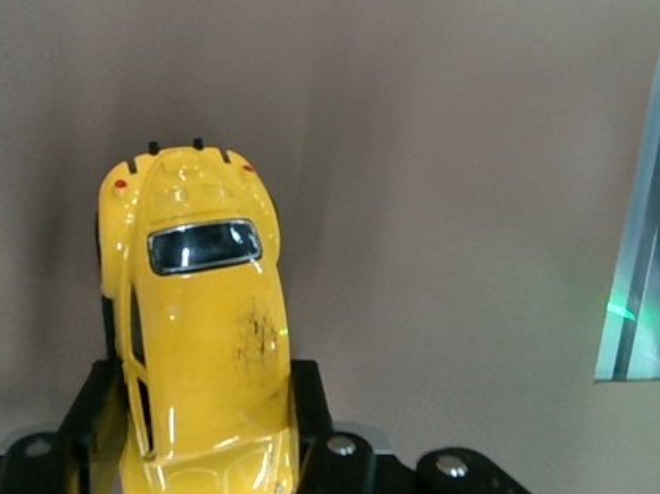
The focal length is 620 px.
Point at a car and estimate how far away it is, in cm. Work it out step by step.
Location: (186, 216)
Edges: (114, 344), (286, 329)
Span in pixels = √((286 - 114)² + (344 - 329)²) = 173 px
Real span ≈ 4.0 cm
Depth = focal length · real span / span in pixels = 620 · 4.0 / 173 = 14.3 cm
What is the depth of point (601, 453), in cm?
24.2
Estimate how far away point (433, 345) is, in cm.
20.4
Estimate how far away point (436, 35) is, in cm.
19.1
